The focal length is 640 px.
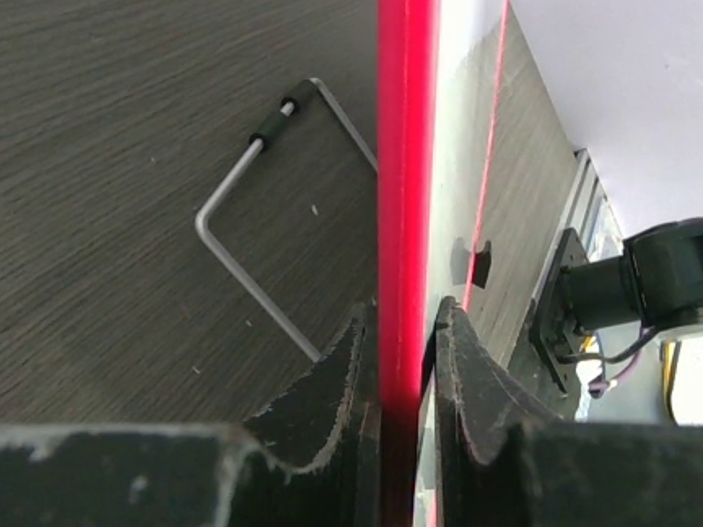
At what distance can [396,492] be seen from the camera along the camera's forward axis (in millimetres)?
101

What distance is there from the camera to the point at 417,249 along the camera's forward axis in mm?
80

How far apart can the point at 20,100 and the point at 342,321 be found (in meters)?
0.173

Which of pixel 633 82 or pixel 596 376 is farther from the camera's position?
pixel 633 82

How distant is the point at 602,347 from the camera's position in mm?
616

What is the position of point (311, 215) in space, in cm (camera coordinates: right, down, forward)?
(-2.0, -2.5, 33.2)

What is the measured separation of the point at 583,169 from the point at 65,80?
67.6 cm

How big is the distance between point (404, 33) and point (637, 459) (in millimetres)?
47

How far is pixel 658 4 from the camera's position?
2.265ft

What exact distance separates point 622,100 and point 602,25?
96 millimetres

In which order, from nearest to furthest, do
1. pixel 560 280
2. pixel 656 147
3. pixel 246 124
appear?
pixel 246 124 → pixel 560 280 → pixel 656 147

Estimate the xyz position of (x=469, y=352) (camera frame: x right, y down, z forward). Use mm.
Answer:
(20, 15, 109)

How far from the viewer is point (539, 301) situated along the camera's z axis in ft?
1.792

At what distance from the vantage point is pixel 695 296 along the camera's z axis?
48.9cm

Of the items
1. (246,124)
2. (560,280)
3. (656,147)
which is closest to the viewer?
(246,124)

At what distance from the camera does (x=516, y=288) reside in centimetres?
52.2

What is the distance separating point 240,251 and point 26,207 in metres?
0.090

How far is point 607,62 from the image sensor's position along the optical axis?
29.38 inches

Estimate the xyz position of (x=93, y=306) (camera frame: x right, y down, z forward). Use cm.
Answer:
(-8.7, 1.4, 22.7)

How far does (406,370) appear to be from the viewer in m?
0.094

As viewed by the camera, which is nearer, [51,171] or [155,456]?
[155,456]

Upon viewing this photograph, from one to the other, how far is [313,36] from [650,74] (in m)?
0.533

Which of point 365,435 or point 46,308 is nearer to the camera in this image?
point 365,435
